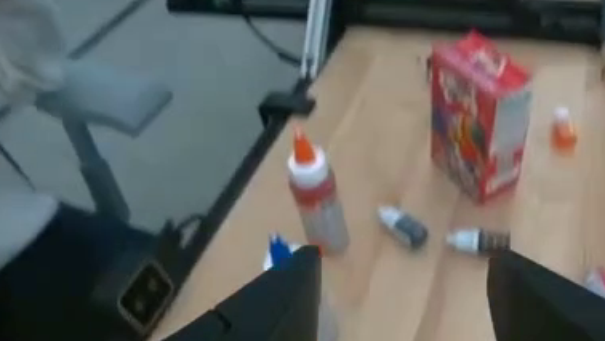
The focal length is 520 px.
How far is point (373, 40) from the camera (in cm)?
63.9
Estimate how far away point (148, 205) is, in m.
1.582
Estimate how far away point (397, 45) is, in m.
0.627
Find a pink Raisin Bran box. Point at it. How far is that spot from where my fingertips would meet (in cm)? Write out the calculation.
Where the fingertips would meet: pixel (416, 266), depth ≈ 10.9 cm
Pink Raisin Bran box: pixel (477, 80), depth ≈ 37.2 cm
Ahead = object depth − fingertip depth = 37.2 − 10.9 = 26.3 cm
Right of the fingertips ≈ 7.0 cm
Down from the fingertips ≈ -8.8 cm
Straight-line distance = √(ahead² + right² + down²) = √(26.3² + 7.0² + (-8.8)²) = 28.6 cm
